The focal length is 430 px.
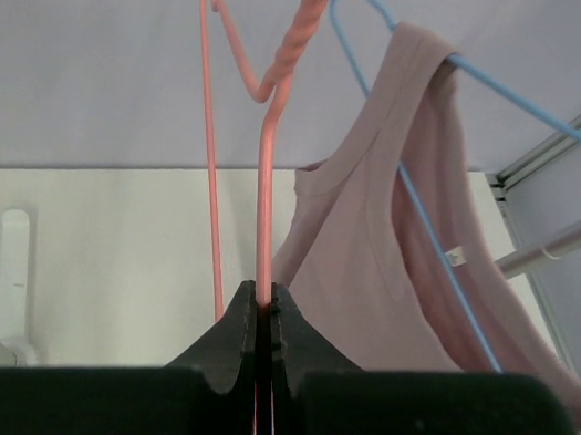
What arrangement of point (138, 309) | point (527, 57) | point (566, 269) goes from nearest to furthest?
1. point (138, 309)
2. point (527, 57)
3. point (566, 269)

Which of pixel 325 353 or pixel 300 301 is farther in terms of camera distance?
pixel 300 301

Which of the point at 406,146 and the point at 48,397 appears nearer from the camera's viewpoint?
the point at 48,397

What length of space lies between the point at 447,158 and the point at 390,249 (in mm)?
88

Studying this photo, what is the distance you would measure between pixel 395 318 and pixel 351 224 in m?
0.085

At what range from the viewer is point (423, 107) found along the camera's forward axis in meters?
0.287

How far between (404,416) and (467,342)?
0.980ft

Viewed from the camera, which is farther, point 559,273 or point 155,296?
point 559,273

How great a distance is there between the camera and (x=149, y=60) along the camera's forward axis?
17.24 inches

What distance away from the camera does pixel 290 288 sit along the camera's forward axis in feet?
1.486

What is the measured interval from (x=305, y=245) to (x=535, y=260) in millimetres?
222

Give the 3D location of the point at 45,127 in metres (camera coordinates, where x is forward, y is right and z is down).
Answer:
(0.491, -0.283, -0.104)

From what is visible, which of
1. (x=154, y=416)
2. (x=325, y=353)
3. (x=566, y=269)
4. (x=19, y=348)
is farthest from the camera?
(x=566, y=269)

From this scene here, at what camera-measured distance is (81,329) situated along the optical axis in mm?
482

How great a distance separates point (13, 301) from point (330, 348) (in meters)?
0.486

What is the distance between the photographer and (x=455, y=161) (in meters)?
0.277

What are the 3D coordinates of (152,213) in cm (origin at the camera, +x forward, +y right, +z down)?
(57.5, -18.6, -0.6)

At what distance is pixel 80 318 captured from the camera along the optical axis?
48.6 cm

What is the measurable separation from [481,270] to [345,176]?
133 mm

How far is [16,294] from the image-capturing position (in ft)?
1.506

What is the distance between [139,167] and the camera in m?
0.600

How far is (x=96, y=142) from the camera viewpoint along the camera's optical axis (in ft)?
1.750

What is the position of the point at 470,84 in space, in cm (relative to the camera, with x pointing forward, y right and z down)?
(58.4, 23.8, -17.5)
